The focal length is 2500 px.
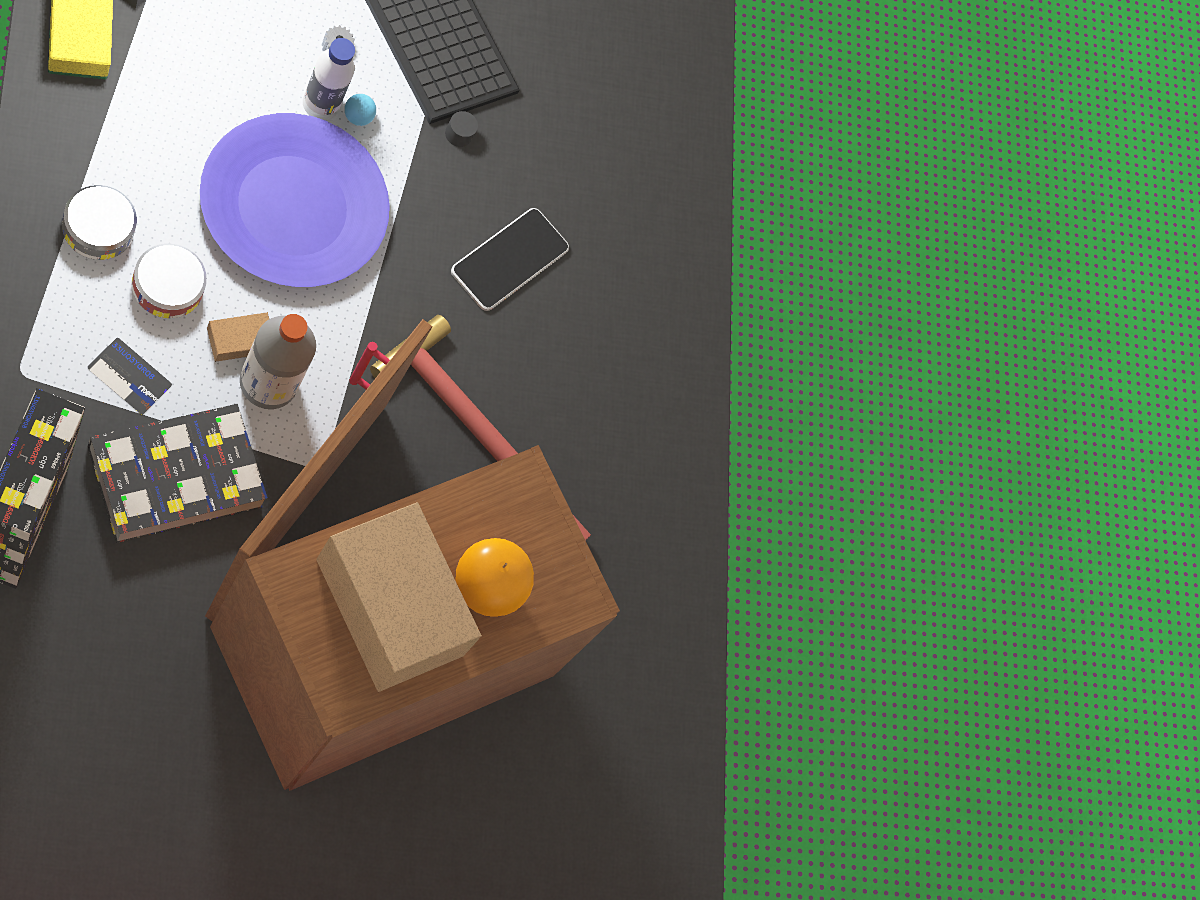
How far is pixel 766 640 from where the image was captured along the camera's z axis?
378.2cm

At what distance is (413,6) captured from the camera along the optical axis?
3182 millimetres

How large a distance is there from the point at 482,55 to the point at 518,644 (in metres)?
0.882

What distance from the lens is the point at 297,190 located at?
10.047ft

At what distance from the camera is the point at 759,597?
380.3 centimetres

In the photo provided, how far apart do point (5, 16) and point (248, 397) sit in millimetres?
1121

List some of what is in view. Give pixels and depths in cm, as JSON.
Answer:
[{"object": "can", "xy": [99, 222], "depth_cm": 294.0}, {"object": "cap", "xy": [461, 129], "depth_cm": 312.8}]

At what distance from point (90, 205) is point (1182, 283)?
6.683ft

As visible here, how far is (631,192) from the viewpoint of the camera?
320.1 cm

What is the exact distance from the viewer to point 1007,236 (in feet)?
13.633

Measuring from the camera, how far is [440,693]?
104.07 inches

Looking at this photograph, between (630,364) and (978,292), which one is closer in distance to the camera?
(630,364)

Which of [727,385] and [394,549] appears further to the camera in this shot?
[727,385]

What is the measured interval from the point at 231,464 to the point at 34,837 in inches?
18.81

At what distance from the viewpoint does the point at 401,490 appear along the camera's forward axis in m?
2.973

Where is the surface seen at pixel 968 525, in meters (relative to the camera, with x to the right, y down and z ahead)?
(0.582, 0.119, 3.949)

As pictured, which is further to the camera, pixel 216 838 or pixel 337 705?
pixel 216 838

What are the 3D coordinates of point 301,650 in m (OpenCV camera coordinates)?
(-0.311, 0.209, 2.601)
